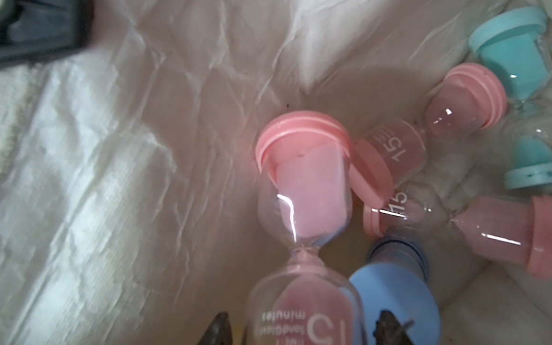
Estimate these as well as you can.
Figure out whether pixel (459, 142) or pixel (308, 320) is nearer the camera. Tell me briefly.

The nearer to the camera, of pixel (308, 320) and pixel (459, 142), is pixel (308, 320).

Figure out whether pixel (380, 2) or pixel (7, 15) is nearer the camera. Tell me briefly.

The nearer to the camera, of pixel (7, 15) and pixel (380, 2), is pixel (7, 15).

Figure out whether pixel (172, 168) or pixel (535, 285) is nearer the camera. Tell me briefly.

The nearer to the camera, of pixel (535, 285) and pixel (172, 168), is pixel (172, 168).

Guess how far pixel (470, 339) is from the lens. [centimeters] No need to be exact. Tell me briefly.

The camera sees pixel (470, 339) at a depth of 19 cm.

What's the length of the vector from pixel (470, 339) to pixel (7, 15)? [centimeters] No need to be exact. Tell me briefly.

The actual distance between pixel (470, 339) and pixel (7, 15) is close to 25 cm.

Find the distance between pixel (459, 142) and pixel (172, 168). [centimeters] No need to be exact. Tell me briefly.

The vector from pixel (459, 142) to pixel (172, 168) has a length of 19 cm.

